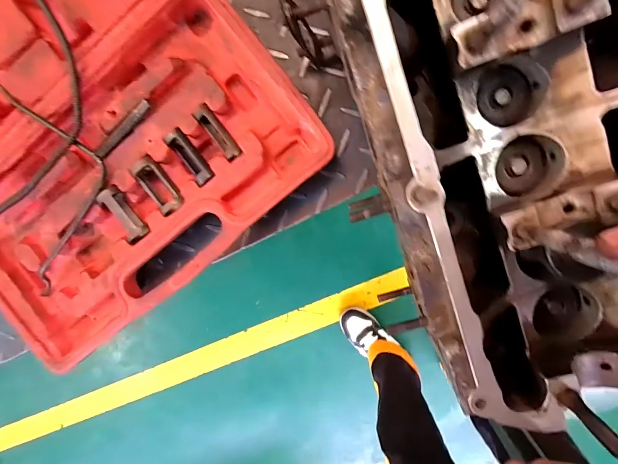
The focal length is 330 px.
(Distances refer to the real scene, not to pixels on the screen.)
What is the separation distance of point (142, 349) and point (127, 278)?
1.006 meters

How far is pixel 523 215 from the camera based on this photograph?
0.526 ft

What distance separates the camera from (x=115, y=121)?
290 millimetres

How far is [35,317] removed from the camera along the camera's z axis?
324 mm

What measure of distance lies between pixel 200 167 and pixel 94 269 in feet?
0.479

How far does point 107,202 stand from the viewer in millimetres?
289

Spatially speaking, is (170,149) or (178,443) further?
(178,443)

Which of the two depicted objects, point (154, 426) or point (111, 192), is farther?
point (154, 426)

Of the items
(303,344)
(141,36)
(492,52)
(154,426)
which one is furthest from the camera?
(154,426)

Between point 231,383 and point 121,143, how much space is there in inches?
44.42

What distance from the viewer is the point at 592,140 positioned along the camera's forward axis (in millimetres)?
167

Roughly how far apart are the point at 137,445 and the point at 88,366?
0.443 meters

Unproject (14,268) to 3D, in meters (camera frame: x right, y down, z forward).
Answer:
(-0.282, 0.035, 0.319)

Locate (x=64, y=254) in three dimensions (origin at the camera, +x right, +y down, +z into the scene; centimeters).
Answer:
(-23.0, 2.1, 31.4)

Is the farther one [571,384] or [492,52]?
[571,384]

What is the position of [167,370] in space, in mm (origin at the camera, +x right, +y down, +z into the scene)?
(-495, 485, 1165)

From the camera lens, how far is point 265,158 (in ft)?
0.956

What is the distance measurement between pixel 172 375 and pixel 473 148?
1.261m

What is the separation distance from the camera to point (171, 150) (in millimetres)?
289

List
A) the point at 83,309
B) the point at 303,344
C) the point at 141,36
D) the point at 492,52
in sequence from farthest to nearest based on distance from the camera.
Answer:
the point at 303,344, the point at 83,309, the point at 141,36, the point at 492,52

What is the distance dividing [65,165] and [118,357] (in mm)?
1121

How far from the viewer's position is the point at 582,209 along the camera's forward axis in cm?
16.3

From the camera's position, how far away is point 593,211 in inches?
6.27
